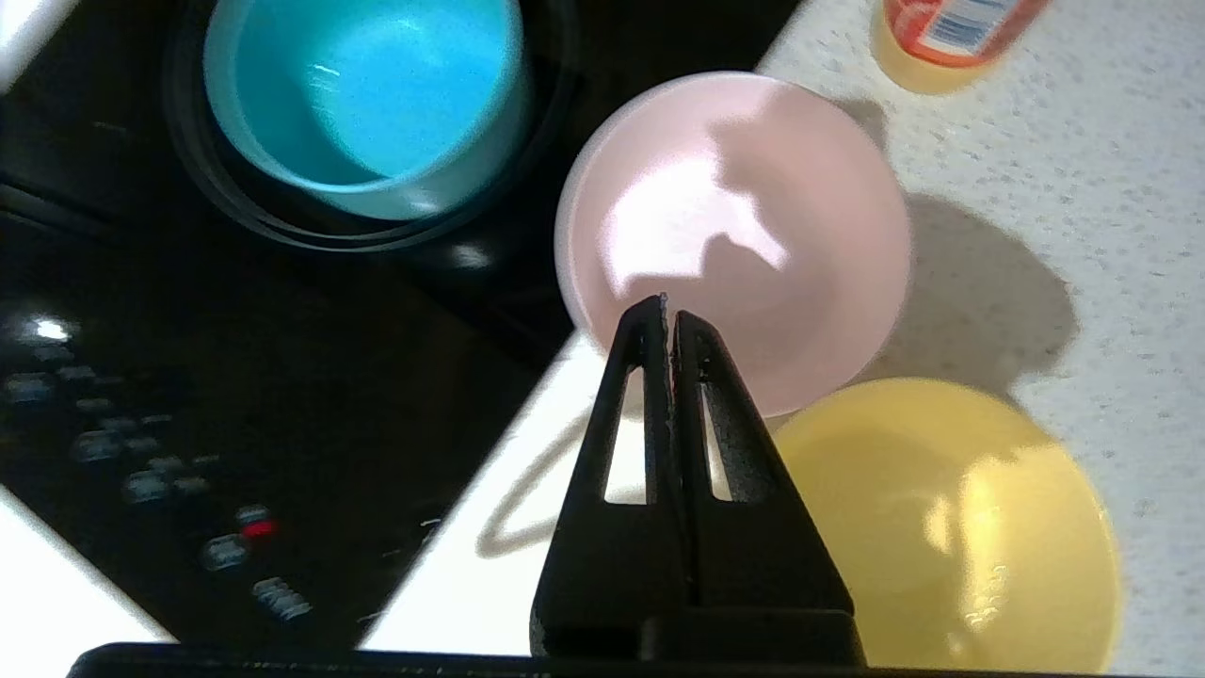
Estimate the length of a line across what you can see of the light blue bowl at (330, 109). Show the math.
Physical size ~ 11.2 cm
Endpoints: (213, 109), (528, 109)
Size in pixels = 528 - 213 = 315 px
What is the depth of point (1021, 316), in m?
0.243
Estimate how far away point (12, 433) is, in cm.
26.3
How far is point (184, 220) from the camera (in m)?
0.269
